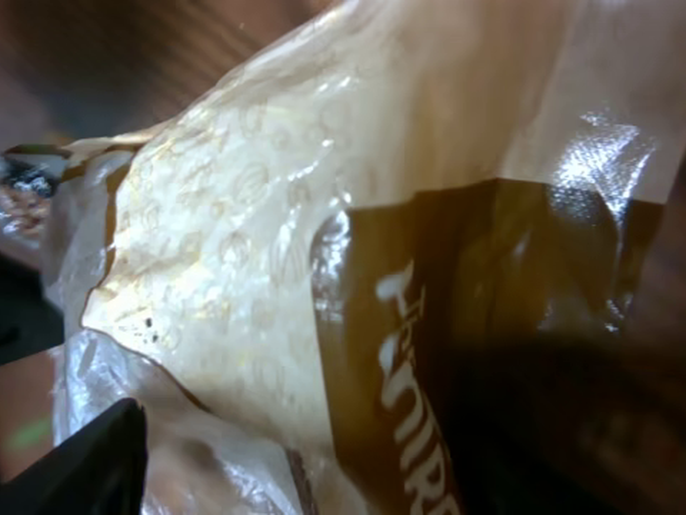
[request] point 556,140 further than 0.03 meters from cam
Return JSON.
[reply] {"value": true}
[request] If you stretched a string from point 656,399 straight to point 465,229, how long would it be? Report lengths in meters. Return JSON.
[reply] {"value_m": 0.042}
[request] What's the distance from my viewpoint to point 50,261? Report lengths in meters. Return JSON.
[reply] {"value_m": 0.128}
[request] the depth at point 586,182? Report lengths in meters. Return JSON.
[reply] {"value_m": 0.078}
[request] How much distance separates the camera from point 616,35? Report lengths in meters. Return JSON.
[reply] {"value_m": 0.073}
[request] From where this photo was taken, how far away is point 465,229? Report lengths in meters. Return JSON.
[reply] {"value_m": 0.087}
[request] how far away is point 656,399 from the camera in this shot
Report lengths in meters. Return JSON.
[reply] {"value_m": 0.080}
[request] Point 525,252: less than 0.041 meters from camera? Return JSON.
[reply] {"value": false}
